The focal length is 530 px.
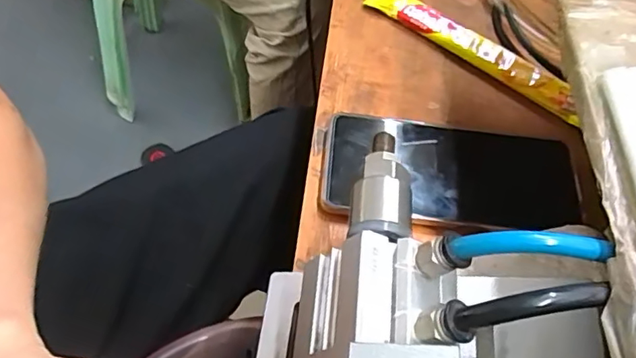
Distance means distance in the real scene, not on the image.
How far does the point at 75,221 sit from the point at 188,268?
0.092m

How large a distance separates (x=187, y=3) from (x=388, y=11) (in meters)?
1.104

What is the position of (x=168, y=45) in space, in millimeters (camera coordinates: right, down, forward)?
(-407, -365, 1456)

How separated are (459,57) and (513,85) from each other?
46 mm

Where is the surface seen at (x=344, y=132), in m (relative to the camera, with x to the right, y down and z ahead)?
(0.018, -0.031, 0.358)

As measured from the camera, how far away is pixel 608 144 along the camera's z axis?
199mm

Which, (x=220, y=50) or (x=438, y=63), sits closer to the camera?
(x=438, y=63)

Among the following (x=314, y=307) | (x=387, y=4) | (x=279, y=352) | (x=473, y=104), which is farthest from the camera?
(x=387, y=4)

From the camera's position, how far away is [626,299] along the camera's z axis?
17.1 cm

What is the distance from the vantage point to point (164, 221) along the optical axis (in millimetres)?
410

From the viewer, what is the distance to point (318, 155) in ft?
1.169

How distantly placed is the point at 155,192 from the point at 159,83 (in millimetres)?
1129

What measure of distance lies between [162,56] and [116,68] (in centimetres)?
32.7

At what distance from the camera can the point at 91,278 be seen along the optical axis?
403mm

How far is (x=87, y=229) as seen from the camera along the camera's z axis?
402mm

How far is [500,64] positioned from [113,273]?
33.4 cm

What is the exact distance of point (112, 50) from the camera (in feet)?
3.639

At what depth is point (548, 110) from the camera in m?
0.391

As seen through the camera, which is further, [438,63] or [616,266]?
[438,63]

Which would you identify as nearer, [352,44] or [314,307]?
[314,307]

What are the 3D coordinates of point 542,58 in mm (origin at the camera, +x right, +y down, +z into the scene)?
(171, -92, 407)

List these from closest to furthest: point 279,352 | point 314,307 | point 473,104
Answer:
point 314,307
point 279,352
point 473,104

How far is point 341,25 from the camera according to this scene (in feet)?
1.404
